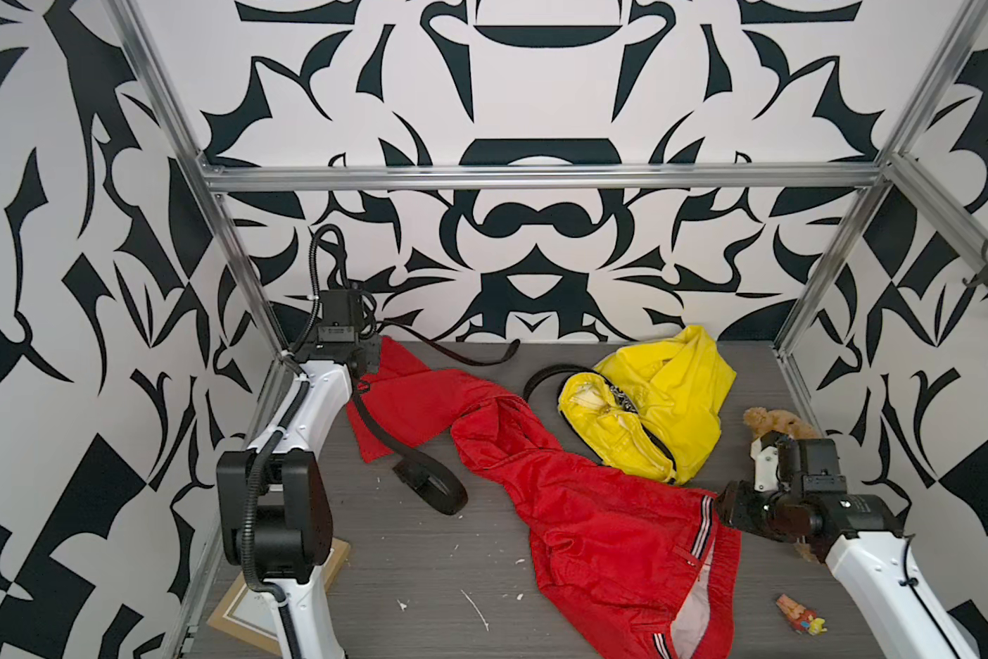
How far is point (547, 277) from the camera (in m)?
1.134
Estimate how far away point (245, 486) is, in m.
0.552
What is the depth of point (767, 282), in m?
1.143
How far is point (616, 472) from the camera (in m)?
0.981
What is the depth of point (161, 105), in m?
0.832
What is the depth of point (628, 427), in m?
1.037
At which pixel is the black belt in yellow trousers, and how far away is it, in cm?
(534, 380), 113.2 cm
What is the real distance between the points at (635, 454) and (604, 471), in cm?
8.1
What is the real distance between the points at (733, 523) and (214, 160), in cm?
102.8
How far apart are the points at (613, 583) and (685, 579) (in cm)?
11.1
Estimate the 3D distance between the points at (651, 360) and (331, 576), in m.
0.722
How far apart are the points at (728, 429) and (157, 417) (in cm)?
103.2
